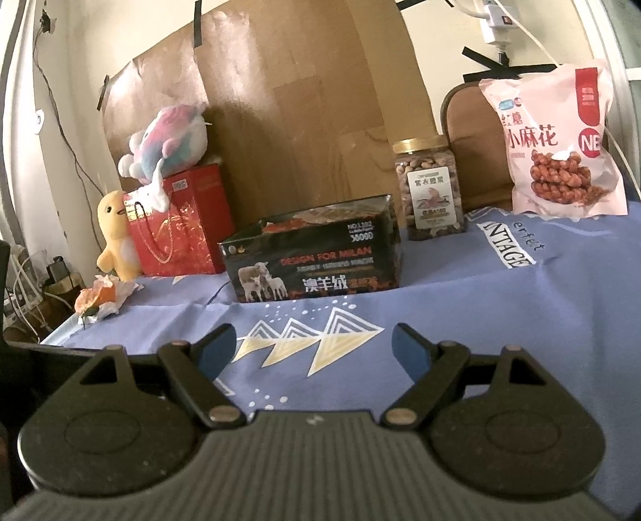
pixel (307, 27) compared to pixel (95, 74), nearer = Pixel (307, 27).
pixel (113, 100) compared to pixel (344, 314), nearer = Pixel (344, 314).
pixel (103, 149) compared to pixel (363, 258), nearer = Pixel (363, 258).
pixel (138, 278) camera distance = 0.567 metres.
